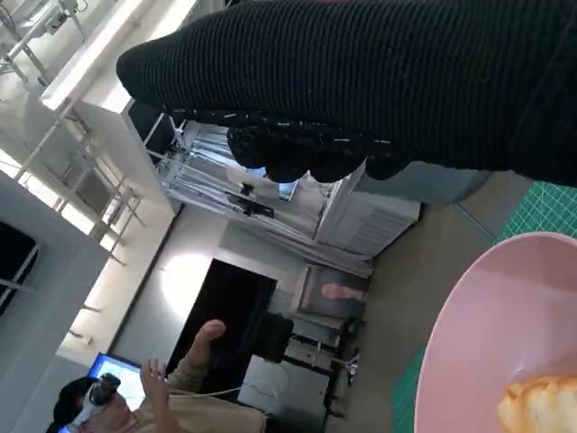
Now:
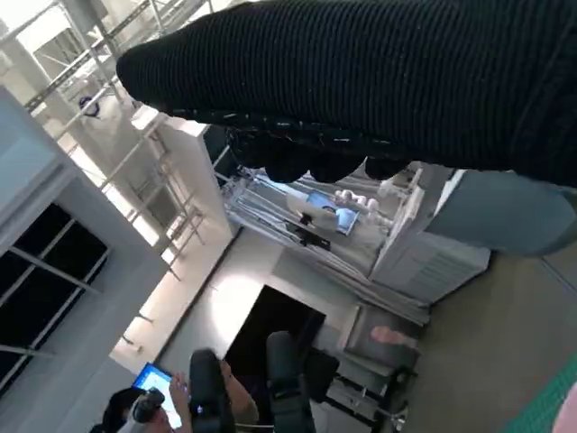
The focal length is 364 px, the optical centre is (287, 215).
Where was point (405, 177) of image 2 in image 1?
hidden
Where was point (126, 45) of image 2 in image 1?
[19, 12]
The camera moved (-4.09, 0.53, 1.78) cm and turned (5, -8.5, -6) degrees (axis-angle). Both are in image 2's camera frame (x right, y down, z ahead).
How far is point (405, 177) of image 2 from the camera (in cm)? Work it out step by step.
In image 1: hidden, so can't triangulate
Estimated depth ≈ 400.2 cm
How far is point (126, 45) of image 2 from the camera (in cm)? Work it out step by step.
In image 1: (19, 12)
Lens distortion: small
Without the rotation = (19, 12) rotated by (-5, 8.5, 6) degrees = (121, 46)
Disparity in x = 121 − 126 = -5 px, too small to triangulate
Estimated depth ≈ 278.9 cm
